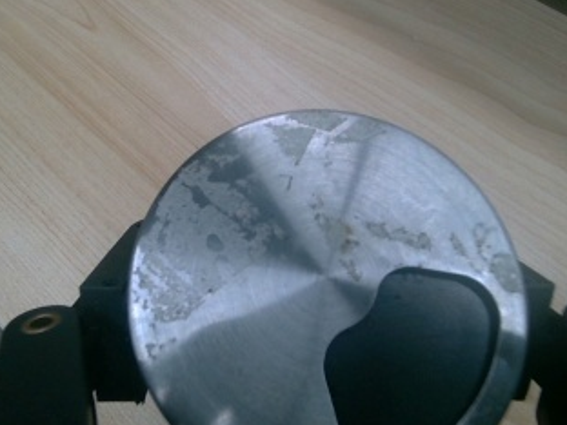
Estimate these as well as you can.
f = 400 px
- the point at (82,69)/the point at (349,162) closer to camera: the point at (349,162)
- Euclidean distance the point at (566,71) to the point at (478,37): 5.1 cm
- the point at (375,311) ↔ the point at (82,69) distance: 22.4 cm
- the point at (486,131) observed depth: 22.0 cm
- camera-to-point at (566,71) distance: 23.5 cm
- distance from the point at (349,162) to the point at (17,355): 6.4 cm
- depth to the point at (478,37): 24.2 cm
